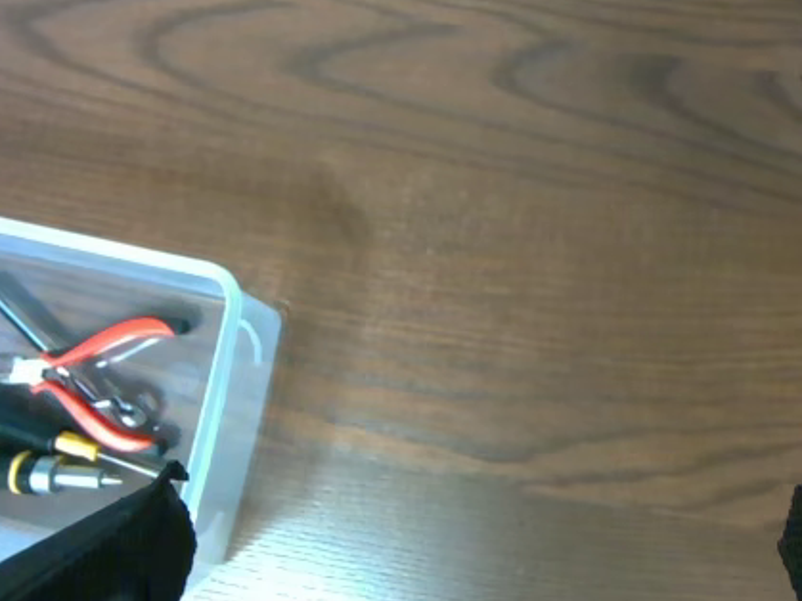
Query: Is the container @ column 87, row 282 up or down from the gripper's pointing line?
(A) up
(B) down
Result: B
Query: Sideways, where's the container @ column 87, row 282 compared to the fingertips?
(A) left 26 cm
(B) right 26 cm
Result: A
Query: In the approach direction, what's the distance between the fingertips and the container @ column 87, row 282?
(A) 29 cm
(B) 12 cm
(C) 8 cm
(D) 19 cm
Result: A
